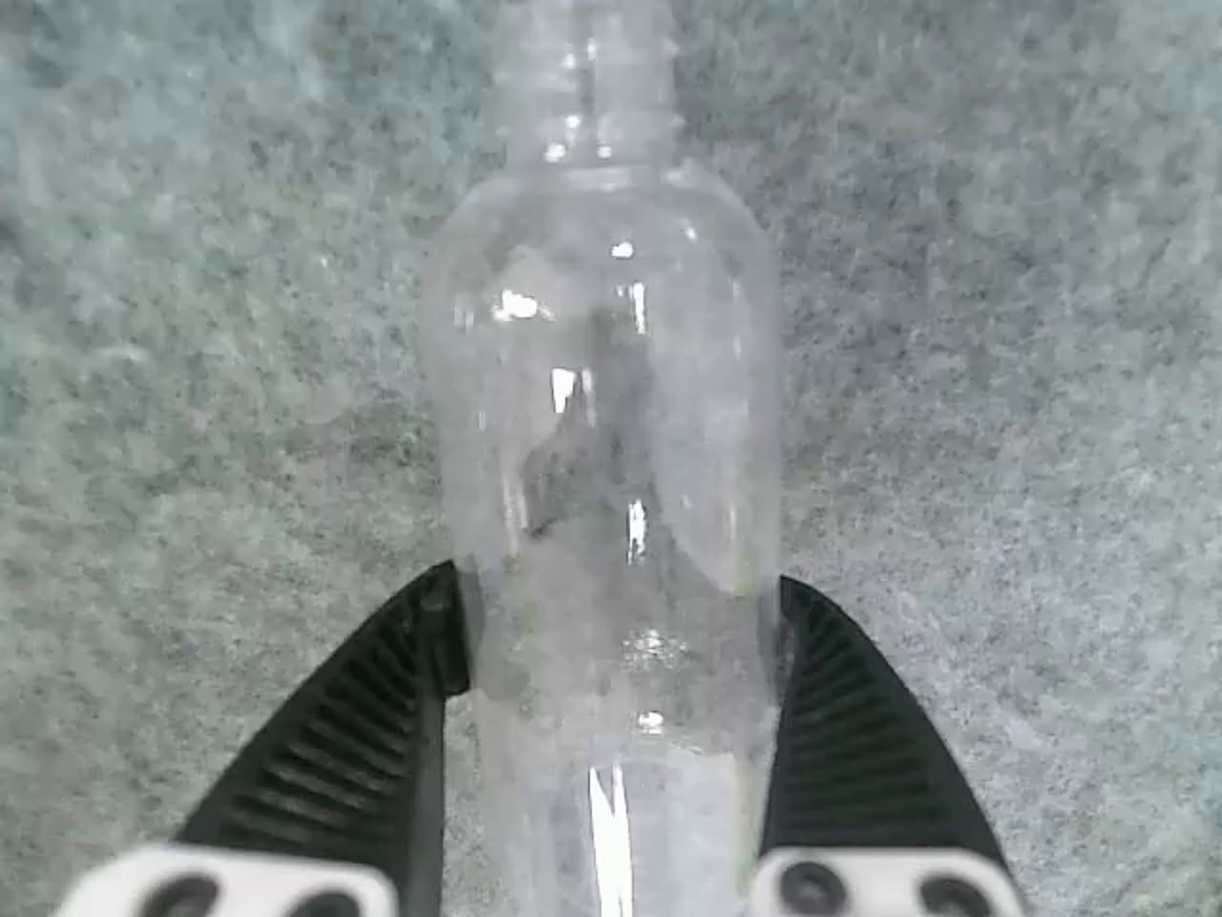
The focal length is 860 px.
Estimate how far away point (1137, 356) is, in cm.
13.8
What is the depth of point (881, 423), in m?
0.137
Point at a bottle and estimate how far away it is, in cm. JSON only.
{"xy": [604, 358], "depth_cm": 11.5}
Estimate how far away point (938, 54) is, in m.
0.121
